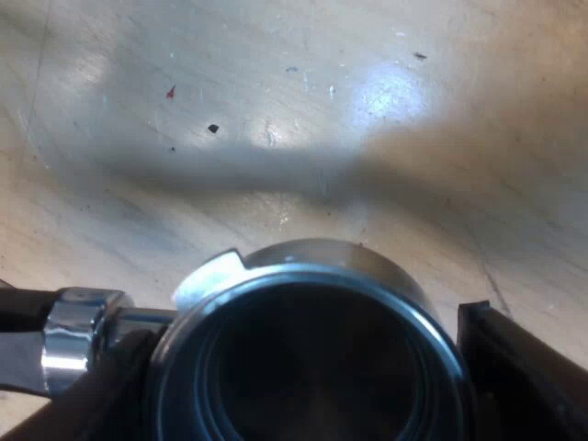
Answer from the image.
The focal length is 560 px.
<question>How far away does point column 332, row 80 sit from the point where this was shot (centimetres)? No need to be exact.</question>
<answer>21</answer>
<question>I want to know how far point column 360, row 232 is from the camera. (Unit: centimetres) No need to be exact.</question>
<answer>22</answer>
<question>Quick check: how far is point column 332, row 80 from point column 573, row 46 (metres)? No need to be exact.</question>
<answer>0.08</answer>
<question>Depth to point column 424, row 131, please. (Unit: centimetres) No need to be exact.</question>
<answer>20</answer>
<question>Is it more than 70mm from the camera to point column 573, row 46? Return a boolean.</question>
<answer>True</answer>
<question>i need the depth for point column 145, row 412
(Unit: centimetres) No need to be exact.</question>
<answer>10</answer>
